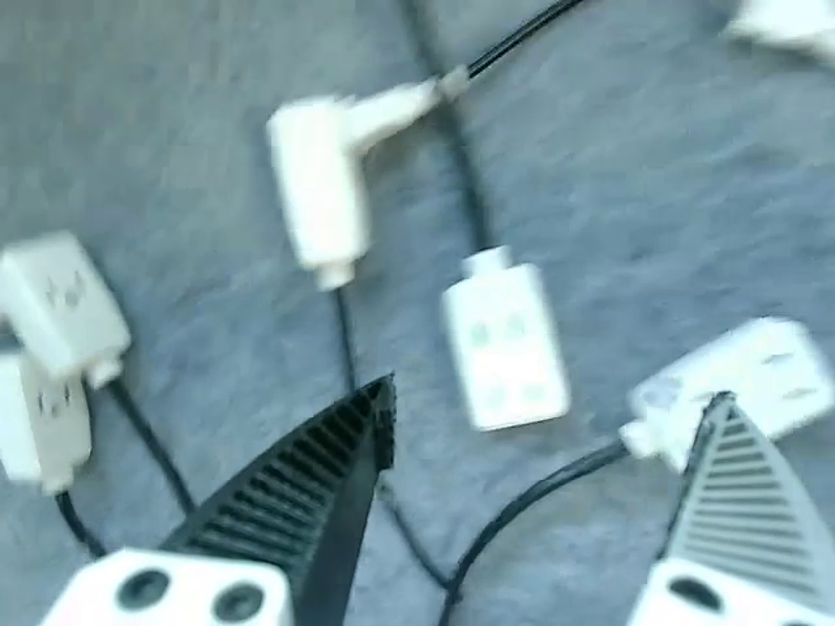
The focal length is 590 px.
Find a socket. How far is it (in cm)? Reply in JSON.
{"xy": [505, 341], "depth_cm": 19.5}
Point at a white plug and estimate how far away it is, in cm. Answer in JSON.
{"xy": [321, 170], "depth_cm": 19.5}
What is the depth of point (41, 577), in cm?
27.8
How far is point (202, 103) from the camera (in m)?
0.237
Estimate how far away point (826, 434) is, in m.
0.186
